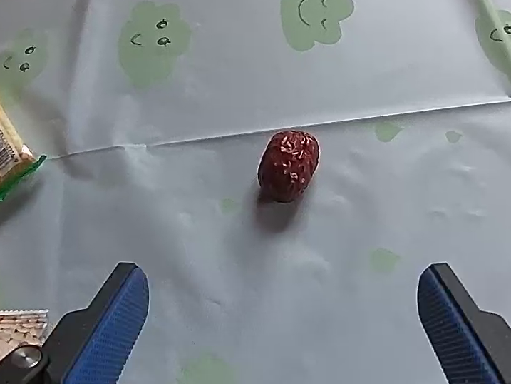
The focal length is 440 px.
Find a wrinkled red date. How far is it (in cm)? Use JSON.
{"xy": [289, 160], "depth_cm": 18.8}
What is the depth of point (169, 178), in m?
0.207
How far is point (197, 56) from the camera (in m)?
0.243
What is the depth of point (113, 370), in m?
0.085
